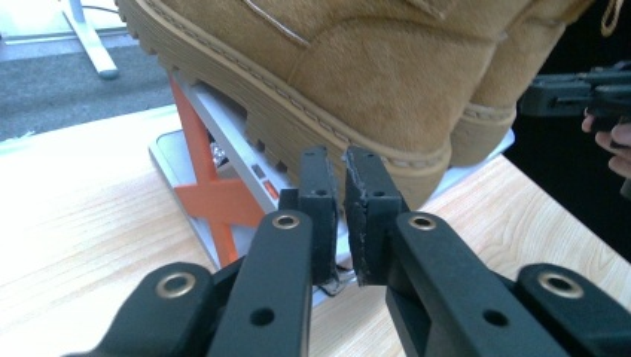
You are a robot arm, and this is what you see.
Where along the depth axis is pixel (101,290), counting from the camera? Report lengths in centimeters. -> 26.7 centimeters
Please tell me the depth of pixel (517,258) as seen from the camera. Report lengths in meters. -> 0.438 meters
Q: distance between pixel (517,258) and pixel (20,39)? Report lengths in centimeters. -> 172.1 centimeters
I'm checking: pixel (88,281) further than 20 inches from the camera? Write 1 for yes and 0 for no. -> 0
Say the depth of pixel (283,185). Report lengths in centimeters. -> 17.5 centimeters
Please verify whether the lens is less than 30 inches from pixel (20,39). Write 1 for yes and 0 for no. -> 0
